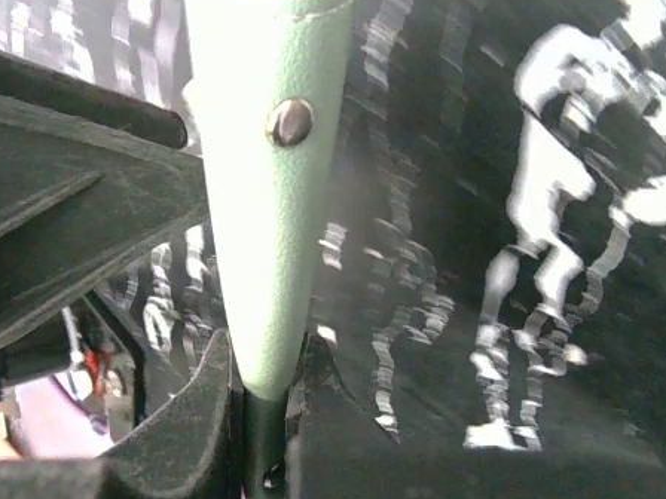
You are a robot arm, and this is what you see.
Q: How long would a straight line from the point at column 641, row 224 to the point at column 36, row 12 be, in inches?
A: Roughly 15.6 in.
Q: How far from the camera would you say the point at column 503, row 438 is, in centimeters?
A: Roughly 18.1 cm.
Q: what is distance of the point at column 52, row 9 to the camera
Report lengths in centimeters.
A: Roughly 38.4 cm.
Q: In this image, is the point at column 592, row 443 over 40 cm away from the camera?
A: No.
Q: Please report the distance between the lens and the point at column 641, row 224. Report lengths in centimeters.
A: Roughly 14.1 cm.
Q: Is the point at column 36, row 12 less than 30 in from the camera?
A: Yes.
